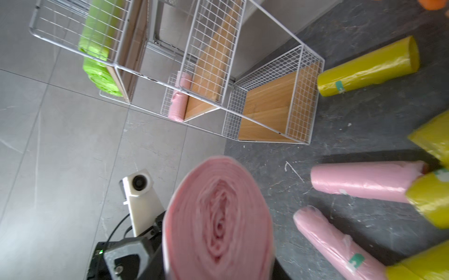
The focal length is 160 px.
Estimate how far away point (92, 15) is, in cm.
21.4
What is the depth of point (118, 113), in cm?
61.6
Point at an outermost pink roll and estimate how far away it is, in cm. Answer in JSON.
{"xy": [349, 259], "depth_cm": 22.8}
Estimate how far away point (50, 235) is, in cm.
51.4
